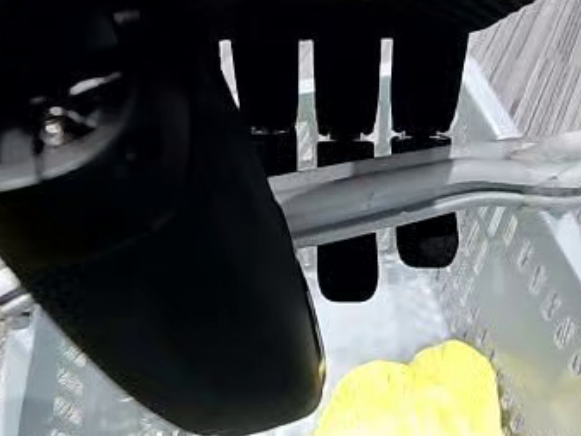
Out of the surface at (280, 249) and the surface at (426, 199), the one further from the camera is the surface at (426, 199).
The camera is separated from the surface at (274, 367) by eight centimetres.
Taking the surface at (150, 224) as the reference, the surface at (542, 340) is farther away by twenty centimetres.
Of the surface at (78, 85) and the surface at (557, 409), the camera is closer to the surface at (78, 85).
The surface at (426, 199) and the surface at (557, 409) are twenty centimetres apart.
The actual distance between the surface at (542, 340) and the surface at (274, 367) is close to twenty-two centimetres.
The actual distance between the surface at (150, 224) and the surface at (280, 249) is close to two centimetres.
